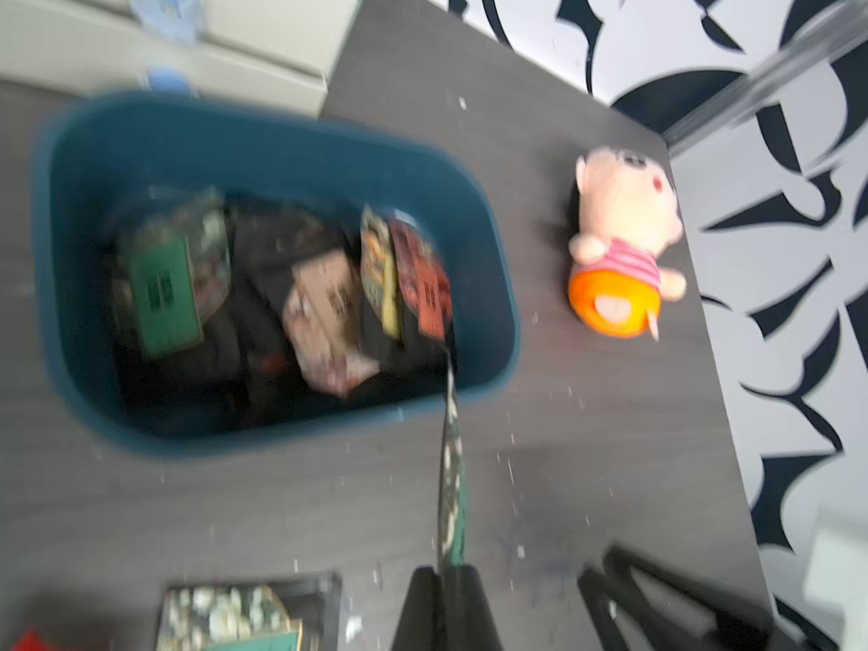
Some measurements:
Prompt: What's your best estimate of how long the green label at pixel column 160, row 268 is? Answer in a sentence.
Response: The overall length of the green label at pixel column 160, row 268 works out to 5 cm.

